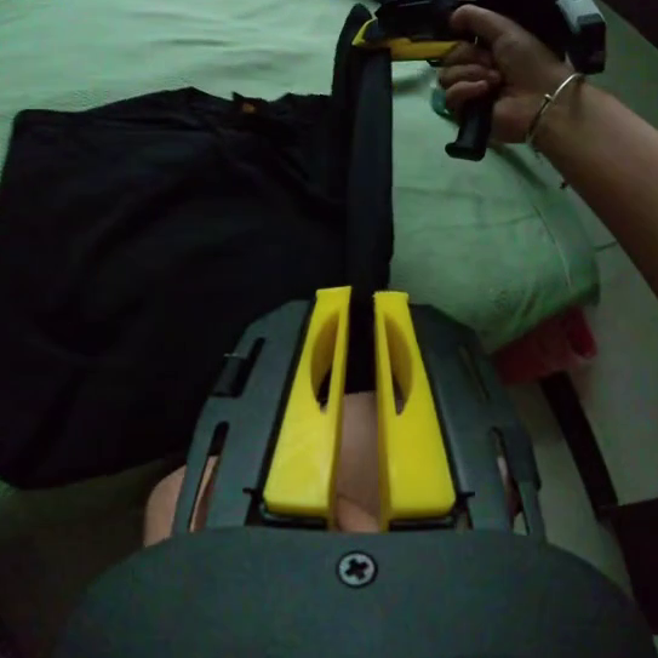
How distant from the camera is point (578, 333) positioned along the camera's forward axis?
47.61 inches

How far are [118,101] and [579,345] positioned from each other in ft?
5.488

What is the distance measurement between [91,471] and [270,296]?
0.263m

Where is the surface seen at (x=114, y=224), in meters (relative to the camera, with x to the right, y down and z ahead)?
(-0.243, -0.112, 0.331)

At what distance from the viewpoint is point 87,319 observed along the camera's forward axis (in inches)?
11.63

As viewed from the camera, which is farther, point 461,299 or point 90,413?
point 461,299

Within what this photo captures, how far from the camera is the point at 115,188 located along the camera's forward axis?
341 mm

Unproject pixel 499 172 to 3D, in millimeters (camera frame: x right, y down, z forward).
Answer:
(494, -457, 847)

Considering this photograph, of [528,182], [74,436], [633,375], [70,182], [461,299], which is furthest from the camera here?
[633,375]

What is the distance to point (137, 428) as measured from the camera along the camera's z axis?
0.291m

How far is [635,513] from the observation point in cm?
123.1

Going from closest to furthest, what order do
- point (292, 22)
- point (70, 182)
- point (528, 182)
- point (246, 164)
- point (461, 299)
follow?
1. point (70, 182)
2. point (246, 164)
3. point (461, 299)
4. point (292, 22)
5. point (528, 182)

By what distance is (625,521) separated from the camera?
128.7 centimetres

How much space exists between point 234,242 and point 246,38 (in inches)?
24.14

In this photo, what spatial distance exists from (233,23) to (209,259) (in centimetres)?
73.3

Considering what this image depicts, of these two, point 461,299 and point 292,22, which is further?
point 292,22

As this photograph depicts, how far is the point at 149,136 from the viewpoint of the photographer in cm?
38.2

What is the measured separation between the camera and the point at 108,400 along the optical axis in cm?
28.5

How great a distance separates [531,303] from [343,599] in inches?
31.23

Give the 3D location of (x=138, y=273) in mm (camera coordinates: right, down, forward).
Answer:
(-203, -56, 330)

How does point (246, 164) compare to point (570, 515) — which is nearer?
point (246, 164)

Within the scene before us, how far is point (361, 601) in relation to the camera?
0.045 meters

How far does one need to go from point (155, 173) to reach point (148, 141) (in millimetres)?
64
